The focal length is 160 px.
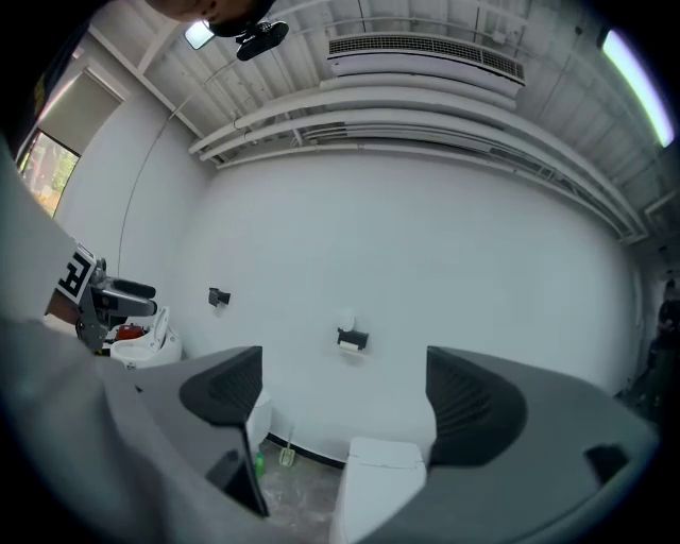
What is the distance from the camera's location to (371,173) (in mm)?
1125

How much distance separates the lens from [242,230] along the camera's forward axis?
50.82 inches

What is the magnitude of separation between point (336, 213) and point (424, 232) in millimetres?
611

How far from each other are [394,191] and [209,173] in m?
2.473

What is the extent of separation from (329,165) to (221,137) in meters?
1.516

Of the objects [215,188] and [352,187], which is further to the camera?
[215,188]

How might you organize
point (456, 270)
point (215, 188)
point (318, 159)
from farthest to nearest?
point (215, 188) → point (318, 159) → point (456, 270)

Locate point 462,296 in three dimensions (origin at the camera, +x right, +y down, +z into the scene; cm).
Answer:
(71.1, 16.9, 79.2)

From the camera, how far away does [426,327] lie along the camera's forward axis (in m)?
0.804

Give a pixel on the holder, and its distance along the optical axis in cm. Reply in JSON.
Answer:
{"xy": [353, 341], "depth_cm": 84.0}

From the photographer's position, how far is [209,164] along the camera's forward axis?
1.647 m

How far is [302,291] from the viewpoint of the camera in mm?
1023

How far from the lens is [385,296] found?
898 millimetres

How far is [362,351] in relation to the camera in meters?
0.855

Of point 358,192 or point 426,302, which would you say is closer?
point 426,302

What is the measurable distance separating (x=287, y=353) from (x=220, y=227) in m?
1.382

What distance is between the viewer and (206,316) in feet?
3.879

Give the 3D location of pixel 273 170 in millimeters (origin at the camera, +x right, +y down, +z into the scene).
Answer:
(-674, -982, 1397)
